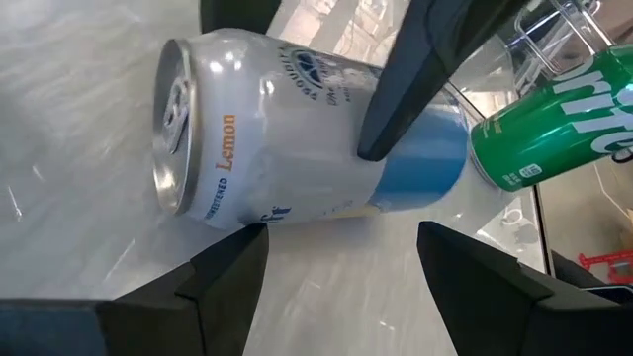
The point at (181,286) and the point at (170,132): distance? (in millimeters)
63 mm
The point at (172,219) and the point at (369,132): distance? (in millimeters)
82 mm
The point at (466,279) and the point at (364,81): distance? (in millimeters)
70 mm
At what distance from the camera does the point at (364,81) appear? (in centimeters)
11.1 cm
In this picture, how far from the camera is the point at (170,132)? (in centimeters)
10.8 cm
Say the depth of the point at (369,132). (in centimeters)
9.8 cm
